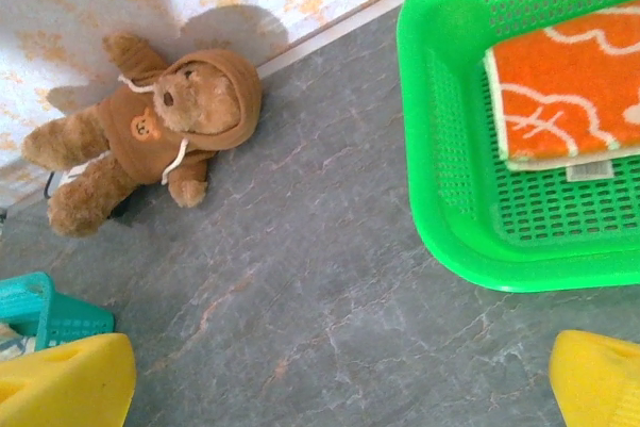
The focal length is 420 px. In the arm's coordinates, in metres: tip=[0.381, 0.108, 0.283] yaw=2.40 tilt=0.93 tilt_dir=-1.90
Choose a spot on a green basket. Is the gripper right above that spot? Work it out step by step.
Green basket: at (514, 231)
Going straight down, the gripper lands at: (508, 353)
Offset right in the picture ≈ 0.017 m
Offset up in the picture ≈ 0.091 m
Picture right, in the arm's axes = (cos(yaw), sin(yaw)) = (cos(2.40), sin(2.40)) = (-0.737, 0.675)
Picture up, in the arm's axes = (-sin(yaw), cos(yaw)) = (-0.675, -0.737)
Move = offset right × picture right + offset up × picture up = 0.017 × (-0.737, 0.675) + 0.091 × (-0.675, -0.737) = (-0.074, -0.056) m
Goal = tip + move = (0.381, 0.108) + (-0.074, -0.056) = (0.307, 0.052) m
Length of the move = √((-0.074)² + (-0.056)²) = 0.093 m
Lined up (within 0.02 m)? 0.093 ≥ 0.02, so no
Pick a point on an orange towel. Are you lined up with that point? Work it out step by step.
Orange towel: at (583, 86)
Going straight down, the gripper lands at: (508, 353)
Offset right in the picture ≈ 0.086 m
Offset up in the picture ≈ 0.192 m
Picture right, in the arm's axes = (cos(yaw), sin(yaw)) = (cos(2.40), sin(2.40)) = (-0.737, 0.675)
Picture up, in the arm's axes = (-sin(yaw), cos(yaw)) = (-0.675, -0.737)
Move = offset right × picture right + offset up × picture up = 0.086 × (-0.737, 0.675) + 0.192 × (-0.675, -0.737) = (-0.193, -0.083) m
Goal = tip + move = (0.381, 0.108) + (-0.193, -0.083) = (0.188, 0.025) m
Length of the move = √((-0.193)² + (-0.083)²) = 0.210 m
Lined up (within 0.02 m)? 0.210 ≥ 0.02, so no
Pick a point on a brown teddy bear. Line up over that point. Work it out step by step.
Brown teddy bear: at (179, 113)
Going straight down, the gripper lands at: (508, 353)
Offset right in the picture ≈ -0.283 m
Offset up in the picture ≈ 0.238 m
Picture right, in the arm's axes = (cos(yaw), sin(yaw)) = (cos(2.40), sin(2.40)) = (-0.737, 0.675)
Picture up, in the arm's axes = (-sin(yaw), cos(yaw)) = (-0.675, -0.737)
Move = offset right × picture right + offset up × picture up = -0.283 × (-0.737, 0.675) + 0.238 × (-0.675, -0.737) = (0.048, -0.366) m
Goal = tip + move = (0.381, 0.108) + (0.048, -0.366) = (0.429, -0.258) m
Length of the move = √(0.048² + (-0.366)²) = 0.369 m
Lined up to begin with (within 0.02 m)? 0.369 ≥ 0.02, so no
